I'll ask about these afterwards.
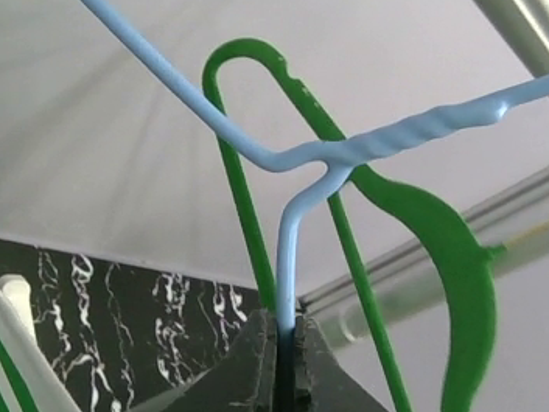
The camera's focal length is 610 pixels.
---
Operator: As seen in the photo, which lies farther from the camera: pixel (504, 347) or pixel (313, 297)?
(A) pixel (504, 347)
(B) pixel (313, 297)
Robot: B
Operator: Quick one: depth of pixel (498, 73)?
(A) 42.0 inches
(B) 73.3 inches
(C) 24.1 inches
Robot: C
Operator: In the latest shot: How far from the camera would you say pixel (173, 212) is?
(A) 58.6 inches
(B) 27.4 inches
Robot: B
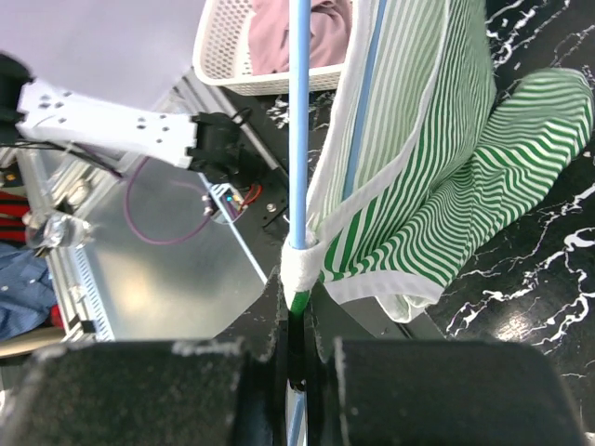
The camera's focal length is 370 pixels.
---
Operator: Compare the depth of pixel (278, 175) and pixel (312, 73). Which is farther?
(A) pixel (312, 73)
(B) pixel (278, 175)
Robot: B
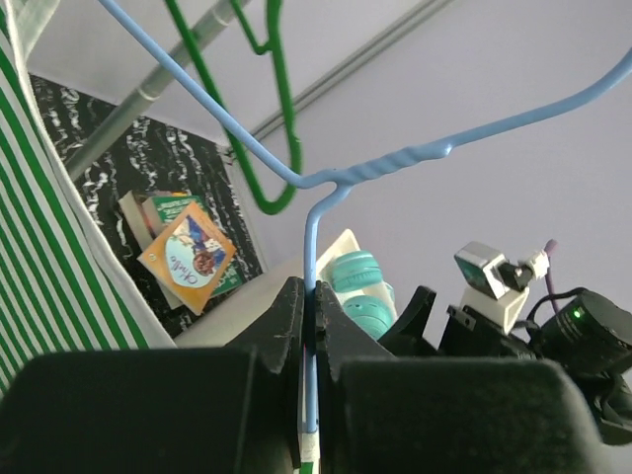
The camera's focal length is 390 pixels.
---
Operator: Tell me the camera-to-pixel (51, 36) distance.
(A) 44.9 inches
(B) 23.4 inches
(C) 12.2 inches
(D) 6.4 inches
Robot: B
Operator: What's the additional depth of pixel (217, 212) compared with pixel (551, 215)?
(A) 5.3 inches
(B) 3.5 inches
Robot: A
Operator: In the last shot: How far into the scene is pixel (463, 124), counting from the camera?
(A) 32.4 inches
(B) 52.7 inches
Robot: A
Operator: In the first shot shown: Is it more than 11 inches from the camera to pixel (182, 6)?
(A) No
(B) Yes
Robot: B
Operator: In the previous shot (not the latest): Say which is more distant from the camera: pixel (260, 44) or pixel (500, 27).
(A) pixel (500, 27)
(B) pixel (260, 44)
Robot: B
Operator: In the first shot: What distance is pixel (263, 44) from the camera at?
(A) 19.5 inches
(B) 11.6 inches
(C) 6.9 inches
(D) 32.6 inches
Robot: A
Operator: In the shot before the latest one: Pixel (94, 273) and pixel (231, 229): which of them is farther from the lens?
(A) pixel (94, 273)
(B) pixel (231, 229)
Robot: A
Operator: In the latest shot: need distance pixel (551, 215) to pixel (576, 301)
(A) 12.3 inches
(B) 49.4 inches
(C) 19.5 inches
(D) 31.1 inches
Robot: C
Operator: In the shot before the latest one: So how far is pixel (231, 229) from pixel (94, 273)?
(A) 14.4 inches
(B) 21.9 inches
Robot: A
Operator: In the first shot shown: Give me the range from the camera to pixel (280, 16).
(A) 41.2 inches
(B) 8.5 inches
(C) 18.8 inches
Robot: C
